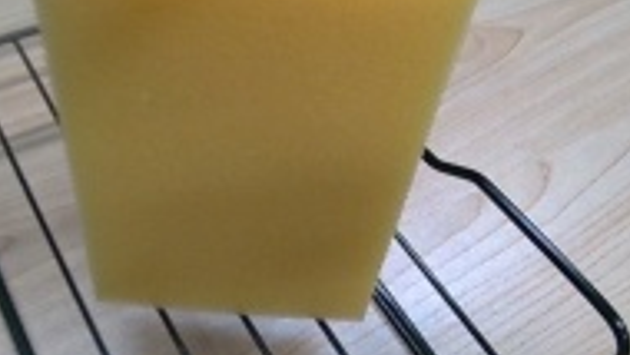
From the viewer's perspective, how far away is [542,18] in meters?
0.333

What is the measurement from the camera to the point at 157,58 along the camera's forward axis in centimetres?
11.8

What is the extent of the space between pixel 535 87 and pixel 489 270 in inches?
3.69

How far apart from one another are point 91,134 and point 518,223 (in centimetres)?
16.4

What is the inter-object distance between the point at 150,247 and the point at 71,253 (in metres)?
0.082

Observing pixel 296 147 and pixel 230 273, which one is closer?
pixel 296 147

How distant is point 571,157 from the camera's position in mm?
282

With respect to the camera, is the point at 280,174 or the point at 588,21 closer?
the point at 280,174

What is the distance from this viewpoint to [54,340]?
206mm

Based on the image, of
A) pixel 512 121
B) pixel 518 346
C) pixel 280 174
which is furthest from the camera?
pixel 512 121

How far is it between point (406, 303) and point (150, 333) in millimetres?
82

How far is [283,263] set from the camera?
16.3 cm

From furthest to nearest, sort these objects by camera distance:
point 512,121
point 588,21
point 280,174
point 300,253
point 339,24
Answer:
1. point 588,21
2. point 512,121
3. point 300,253
4. point 280,174
5. point 339,24

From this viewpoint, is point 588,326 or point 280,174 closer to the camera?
point 280,174

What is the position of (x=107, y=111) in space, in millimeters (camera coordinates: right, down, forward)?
(-37, -12, 126)

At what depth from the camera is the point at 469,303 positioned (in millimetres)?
237

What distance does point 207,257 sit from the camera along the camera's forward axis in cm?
16.0

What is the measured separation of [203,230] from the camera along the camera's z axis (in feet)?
0.502

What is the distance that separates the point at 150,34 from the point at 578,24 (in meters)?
0.263

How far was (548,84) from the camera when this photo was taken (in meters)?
0.306

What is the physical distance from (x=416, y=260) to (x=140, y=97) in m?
0.140

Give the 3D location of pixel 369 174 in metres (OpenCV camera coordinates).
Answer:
(0.010, 0.000, 0.141)

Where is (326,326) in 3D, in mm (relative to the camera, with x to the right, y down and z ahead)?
(3, 46, 222)
